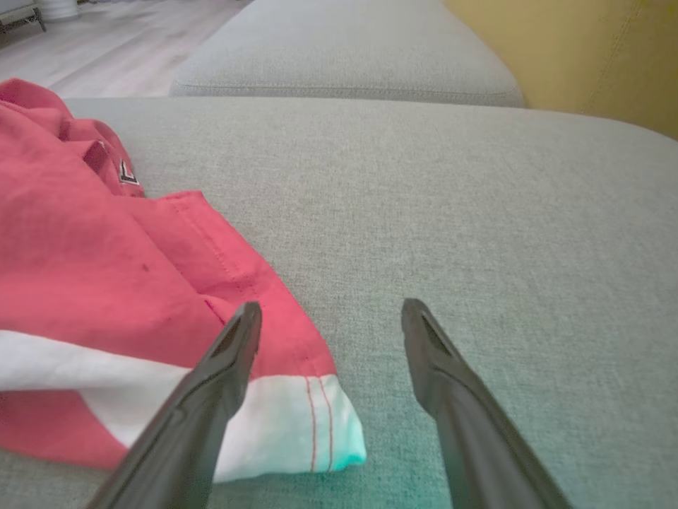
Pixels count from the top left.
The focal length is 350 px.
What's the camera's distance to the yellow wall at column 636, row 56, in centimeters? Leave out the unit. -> 42.4
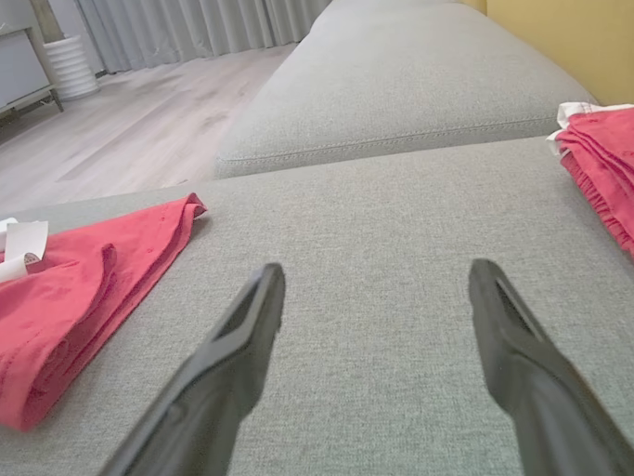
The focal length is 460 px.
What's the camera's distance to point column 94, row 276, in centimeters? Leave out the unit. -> 28.7
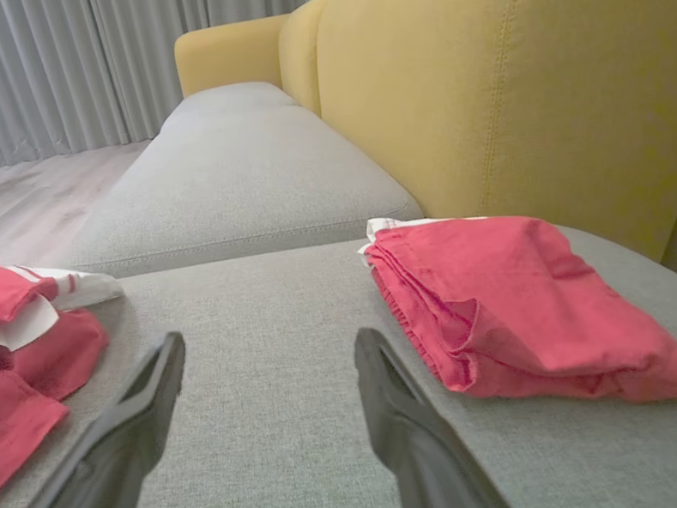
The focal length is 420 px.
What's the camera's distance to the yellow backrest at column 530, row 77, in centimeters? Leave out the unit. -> 52.1
